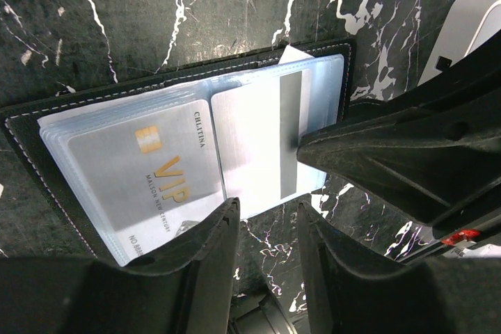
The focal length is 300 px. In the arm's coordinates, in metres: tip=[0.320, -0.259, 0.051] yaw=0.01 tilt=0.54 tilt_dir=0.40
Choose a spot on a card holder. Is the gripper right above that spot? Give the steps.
Card holder: pixel (19, 116)
Where the gripper would land: (245, 177)
Offset right in the image ≈ -0.081 m
Offset up in the image ≈ 0.056 m
Image right, in the arm's axes = (cos(yaw), sin(yaw)) = (cos(0.01), sin(0.01)) = (1.000, 0.010)
Image up, in the arm's axes = (-sin(yaw), cos(yaw)) = (-0.010, 1.000)
Move = offset right * image right + offset up * image up = -0.081 * (1.000, 0.010) + 0.056 * (-0.010, 1.000) = (-0.082, 0.055) m
New position = tip + move = (0.320, -0.259) + (-0.082, 0.055) = (0.238, -0.204) m
Distance to move = sqrt((-0.082)^2 + 0.055^2) = 0.099 m
Lined up (within 0.02 m)? 0.099 >= 0.02, so no
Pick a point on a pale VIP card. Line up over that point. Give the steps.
Pale VIP card: pixel (147, 158)
Where the gripper would land: (245, 177)
Offset right in the image ≈ -0.046 m
Offset up in the image ≈ 0.032 m
Image right, in the arm's axes = (cos(yaw), sin(yaw)) = (cos(0.01), sin(0.01)) = (1.000, 0.010)
Image up, in the arm's axes = (-sin(yaw), cos(yaw)) = (-0.010, 1.000)
Move = offset right * image right + offset up * image up = -0.046 * (1.000, 0.010) + 0.032 * (-0.010, 1.000) = (-0.046, 0.032) m
New position = tip + move = (0.320, -0.259) + (-0.046, 0.032) = (0.274, -0.227) m
Distance to move = sqrt((-0.046)^2 + 0.032^2) = 0.056 m
Lined up before the move (within 0.02 m)? 0.056 >= 0.02, so no
